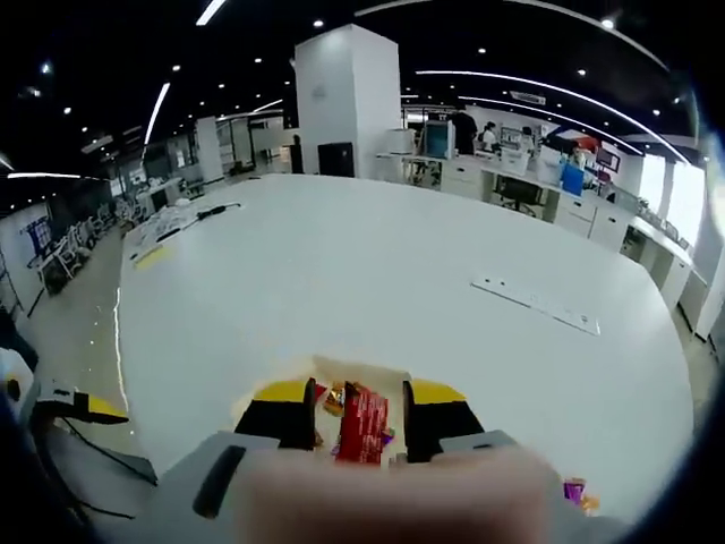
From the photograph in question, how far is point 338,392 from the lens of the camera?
0.24 m

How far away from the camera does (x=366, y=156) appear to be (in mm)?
2686

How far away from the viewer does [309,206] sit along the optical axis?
2.720ft

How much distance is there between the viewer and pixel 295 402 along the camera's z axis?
81 millimetres

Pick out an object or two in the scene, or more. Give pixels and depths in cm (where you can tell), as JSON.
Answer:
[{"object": "red packet", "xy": [363, 422]}, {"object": "tray", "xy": [340, 373], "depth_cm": 25.3}]

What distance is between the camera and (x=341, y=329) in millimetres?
339

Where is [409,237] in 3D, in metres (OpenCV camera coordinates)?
(0.123, -0.095, 0.584)

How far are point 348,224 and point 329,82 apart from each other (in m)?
2.74

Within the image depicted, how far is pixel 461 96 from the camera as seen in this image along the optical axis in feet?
16.80

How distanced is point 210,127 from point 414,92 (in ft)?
20.57

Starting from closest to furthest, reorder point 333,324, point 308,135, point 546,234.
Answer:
point 333,324, point 546,234, point 308,135

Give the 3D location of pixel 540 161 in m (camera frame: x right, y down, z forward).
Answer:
(1.655, -1.043, 1.539)

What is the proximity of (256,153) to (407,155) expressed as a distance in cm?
625.6

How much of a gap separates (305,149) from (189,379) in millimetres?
3400

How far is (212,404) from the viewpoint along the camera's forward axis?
22.7 centimetres

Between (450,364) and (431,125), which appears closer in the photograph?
(450,364)

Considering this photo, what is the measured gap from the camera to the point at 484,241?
557 mm

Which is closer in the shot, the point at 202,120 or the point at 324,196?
the point at 324,196
